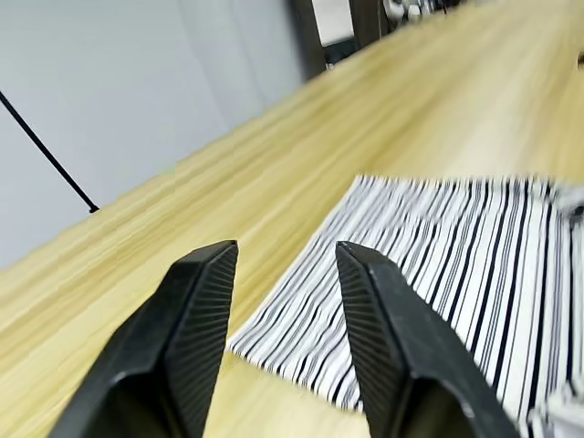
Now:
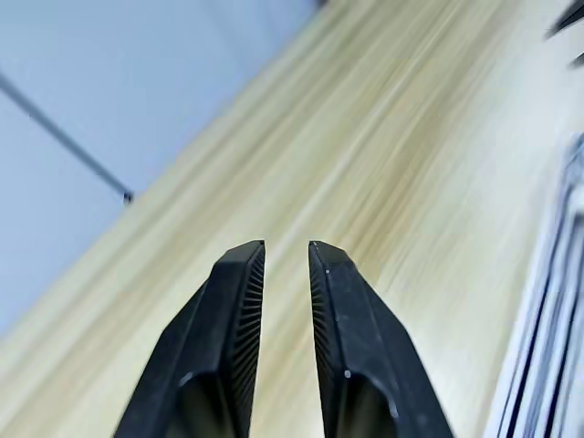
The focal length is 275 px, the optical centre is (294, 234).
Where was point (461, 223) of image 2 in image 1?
hidden
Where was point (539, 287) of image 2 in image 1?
hidden
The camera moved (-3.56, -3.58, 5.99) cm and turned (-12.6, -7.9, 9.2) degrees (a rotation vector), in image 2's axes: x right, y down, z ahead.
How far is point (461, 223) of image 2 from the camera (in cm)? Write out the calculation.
Match in image 1: hidden, so can't triangulate
Depth: about 25.0 cm
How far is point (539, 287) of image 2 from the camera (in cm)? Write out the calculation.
Match in image 1: hidden, so can't triangulate
Depth: about 19.4 cm
